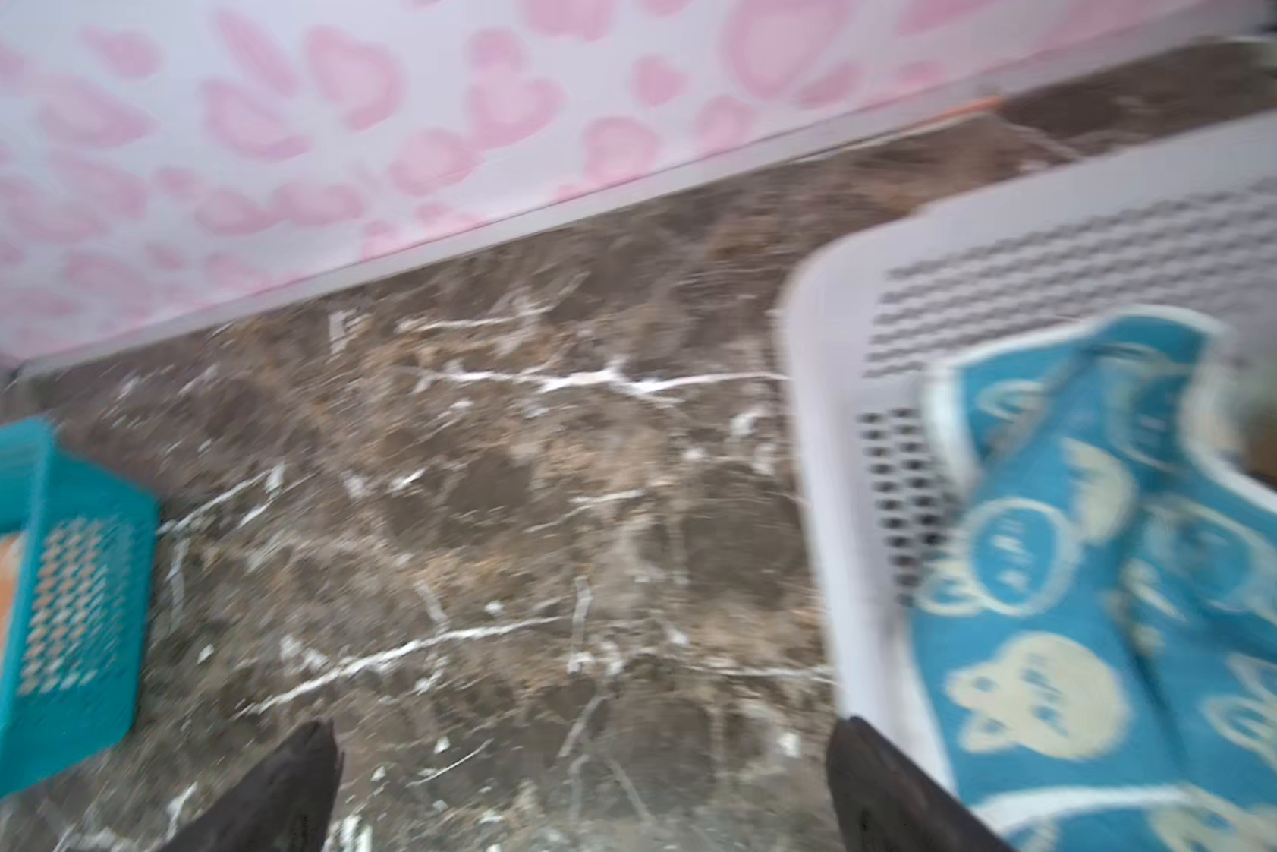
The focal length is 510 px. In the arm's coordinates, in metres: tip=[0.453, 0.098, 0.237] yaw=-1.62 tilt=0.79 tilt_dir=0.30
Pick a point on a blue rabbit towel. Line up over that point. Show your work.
Blue rabbit towel: at (1116, 591)
Going straight down, the gripper lands at: (701, 650)
Offset right in the picture ≈ 0.187 m
Offset up in the picture ≈ 0.028 m
Picture right, in the arm's axes = (cos(yaw), sin(yaw)) = (cos(-1.62), sin(-1.62)) = (-0.049, -0.999)
Picture up, in the arm's axes = (-sin(yaw), cos(yaw)) = (0.999, -0.049)
Move = offset right · picture right + offset up · picture up = 0.187 · (-0.049, -0.999) + 0.028 · (0.999, -0.049) = (0.019, -0.188) m
Goal = tip + move = (0.453, 0.098) + (0.019, -0.188) = (0.472, -0.090) m
Length of the move = √(0.019² + (-0.188)²) = 0.189 m
Lined up before the move (within 0.02 m)? 0.189 ≥ 0.02, so no
